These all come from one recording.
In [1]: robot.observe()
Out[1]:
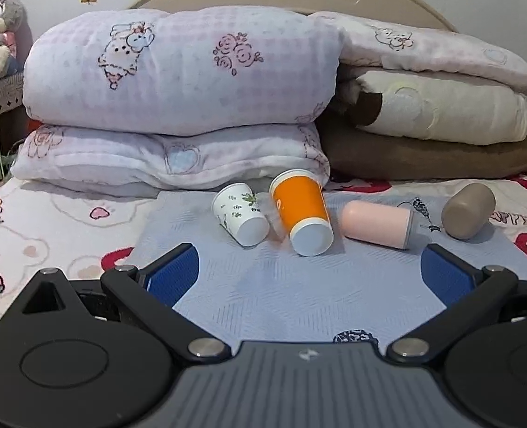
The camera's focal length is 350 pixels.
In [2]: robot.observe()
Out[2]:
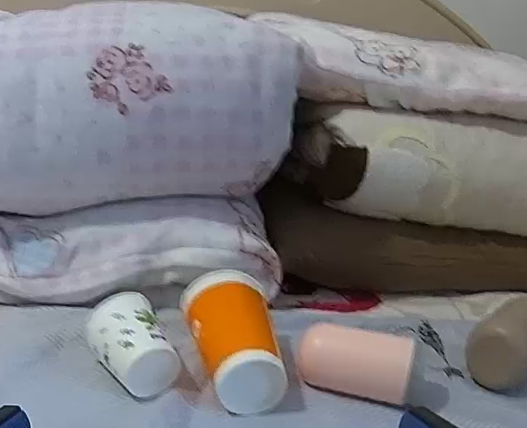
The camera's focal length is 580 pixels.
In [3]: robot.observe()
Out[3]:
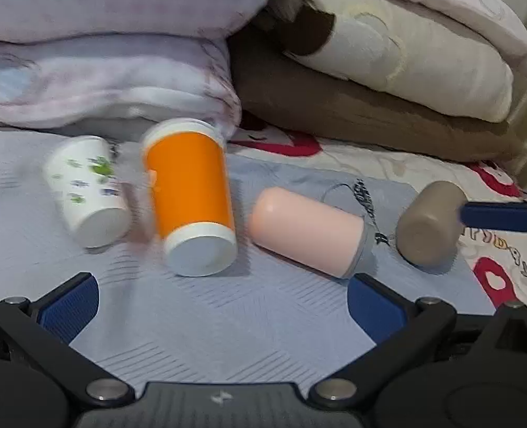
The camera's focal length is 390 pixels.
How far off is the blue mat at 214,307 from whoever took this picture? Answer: 31.8 centimetres
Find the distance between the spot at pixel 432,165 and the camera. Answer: 67.8 centimetres
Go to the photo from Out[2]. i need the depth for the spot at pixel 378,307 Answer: 73.9 centimetres
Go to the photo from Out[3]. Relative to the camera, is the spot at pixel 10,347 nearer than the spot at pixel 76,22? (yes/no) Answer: yes
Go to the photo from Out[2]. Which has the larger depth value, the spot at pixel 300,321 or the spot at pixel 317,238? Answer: the spot at pixel 317,238
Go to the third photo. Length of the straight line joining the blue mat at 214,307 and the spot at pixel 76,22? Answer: 32.0 centimetres
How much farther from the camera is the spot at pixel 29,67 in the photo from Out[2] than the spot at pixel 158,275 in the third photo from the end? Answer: 44.2 centimetres
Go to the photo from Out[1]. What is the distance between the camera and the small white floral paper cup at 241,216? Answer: 49.2 centimetres
